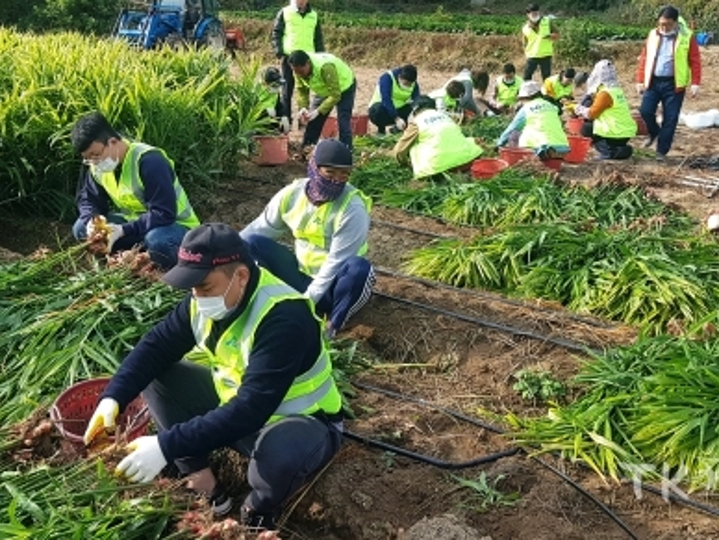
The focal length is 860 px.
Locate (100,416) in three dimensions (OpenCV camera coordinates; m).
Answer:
(-0.81, 0.46, 2.70)

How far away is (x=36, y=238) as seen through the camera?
579cm

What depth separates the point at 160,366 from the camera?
2.86 metres

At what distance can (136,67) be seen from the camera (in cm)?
654

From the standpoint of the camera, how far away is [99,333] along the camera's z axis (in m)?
3.68

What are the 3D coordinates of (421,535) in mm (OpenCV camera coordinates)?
(196, 835, 2708)

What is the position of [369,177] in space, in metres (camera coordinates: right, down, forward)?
(0.09, -0.78, 7.24)

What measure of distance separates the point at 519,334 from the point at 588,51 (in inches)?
511

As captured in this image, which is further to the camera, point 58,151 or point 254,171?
point 254,171

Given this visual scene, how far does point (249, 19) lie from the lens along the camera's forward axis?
2262cm

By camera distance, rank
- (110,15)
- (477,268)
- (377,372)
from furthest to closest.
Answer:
(110,15) > (477,268) > (377,372)

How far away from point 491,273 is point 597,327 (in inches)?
33.1

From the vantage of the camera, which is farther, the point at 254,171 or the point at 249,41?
the point at 249,41

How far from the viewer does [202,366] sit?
305cm

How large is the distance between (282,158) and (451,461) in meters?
4.70

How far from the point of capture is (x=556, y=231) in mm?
5171

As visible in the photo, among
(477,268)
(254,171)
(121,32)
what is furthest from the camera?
(121,32)

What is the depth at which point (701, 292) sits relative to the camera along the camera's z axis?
14.2 ft

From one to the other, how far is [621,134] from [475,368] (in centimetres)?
465

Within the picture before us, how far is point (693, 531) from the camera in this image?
9.85ft

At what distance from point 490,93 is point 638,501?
11907 millimetres

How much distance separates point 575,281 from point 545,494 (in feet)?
6.23

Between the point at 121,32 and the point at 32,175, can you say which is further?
the point at 121,32
